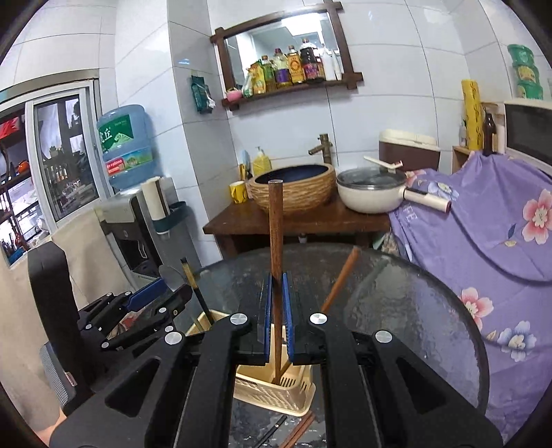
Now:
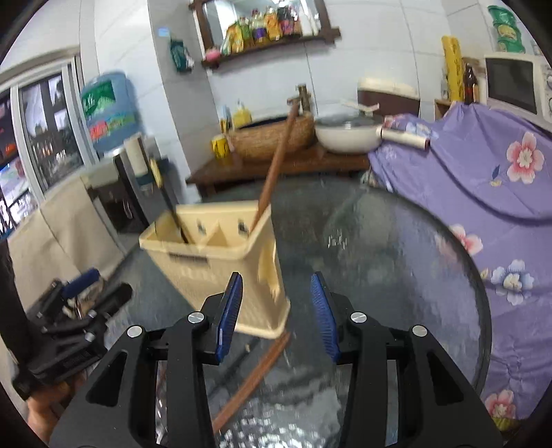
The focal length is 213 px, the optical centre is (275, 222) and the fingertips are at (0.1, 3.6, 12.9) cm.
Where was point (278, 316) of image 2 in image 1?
[306, 401]
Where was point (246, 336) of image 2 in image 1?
[275, 414]
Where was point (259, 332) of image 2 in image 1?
[287, 411]
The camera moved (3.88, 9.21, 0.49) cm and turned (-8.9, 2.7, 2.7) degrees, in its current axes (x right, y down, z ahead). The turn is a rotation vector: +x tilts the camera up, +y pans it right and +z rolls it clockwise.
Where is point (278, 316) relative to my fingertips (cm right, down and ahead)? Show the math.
Same point in image 1: (306, 401)
Lens distortion: too large to triangulate
Estimated depth: about 24.7 cm
Right of the camera: about 0.4 cm
Down from the camera: about 11.7 cm
From the fingertips = (right, down, depth) - fingertips = (0.4, 11.7, 24.7) - (0.1, 3.6, 12.9) = (0.3, 8.1, 11.8) cm
Is that point where the fingertips would close? no
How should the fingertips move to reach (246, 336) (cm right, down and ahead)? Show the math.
Same point in image 1: (275, 414)
Lens distortion: too large to triangulate
Estimated depth: about 25.6 cm
Right of the camera: about -3.9 cm
Down from the camera: about 15.4 cm
From the fingertips = (right, down, depth) - fingertips = (-3.9, 15.4, 25.6) - (0.1, 3.6, 12.9) = (-4.0, 11.8, 12.7) cm
Is that point where the fingertips would close? no
